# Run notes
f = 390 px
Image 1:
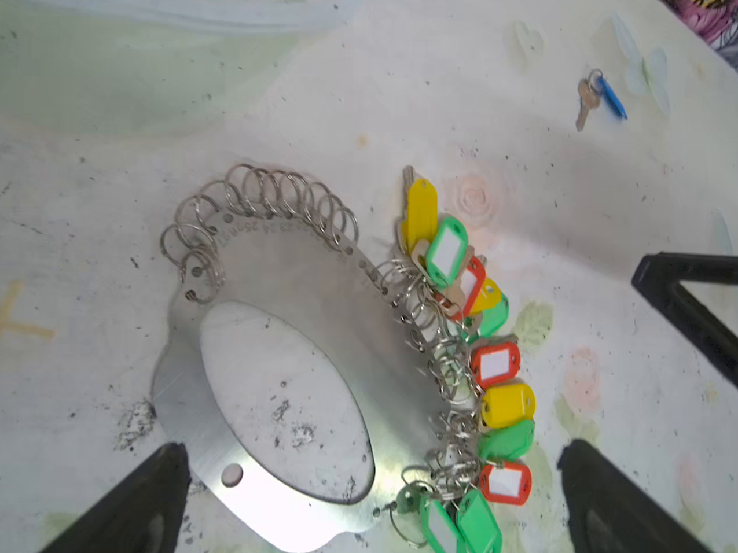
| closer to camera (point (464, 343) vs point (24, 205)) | point (24, 205) |
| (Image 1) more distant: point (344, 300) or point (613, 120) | point (613, 120) |
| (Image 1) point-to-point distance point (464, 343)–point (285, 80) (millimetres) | 178 |
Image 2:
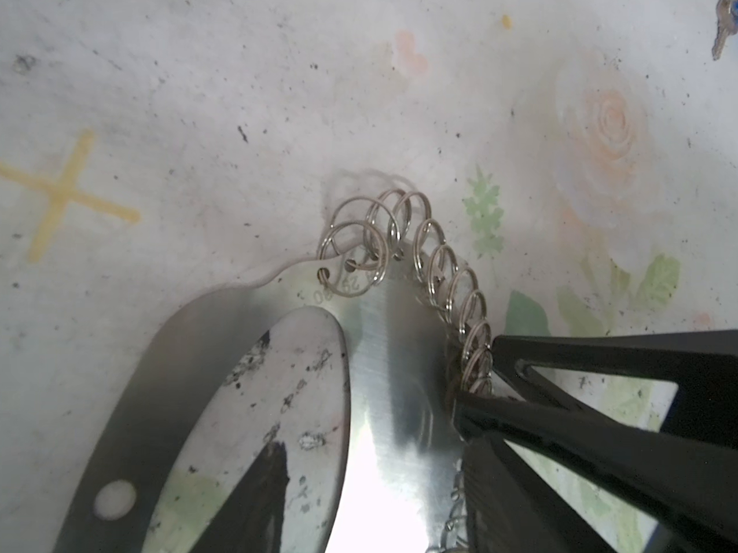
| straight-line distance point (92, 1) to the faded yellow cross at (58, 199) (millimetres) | 49 |
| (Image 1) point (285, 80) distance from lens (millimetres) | 206 |
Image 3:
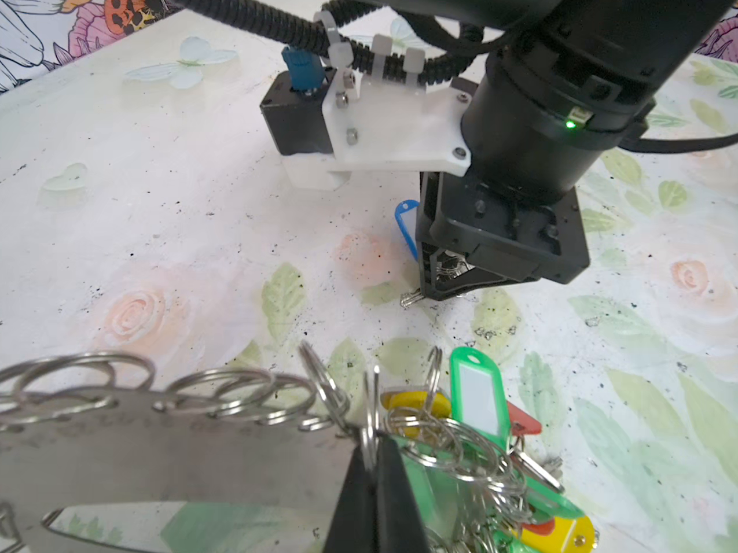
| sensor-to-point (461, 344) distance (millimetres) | 239 |
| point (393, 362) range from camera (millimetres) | 233 |
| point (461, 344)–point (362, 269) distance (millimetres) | 81 |
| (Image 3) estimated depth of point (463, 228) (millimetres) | 149 |
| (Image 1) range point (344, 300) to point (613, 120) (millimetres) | 328 |
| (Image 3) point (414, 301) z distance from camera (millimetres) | 255 |
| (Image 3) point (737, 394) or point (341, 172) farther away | point (737, 394) |
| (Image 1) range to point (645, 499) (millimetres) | 74 |
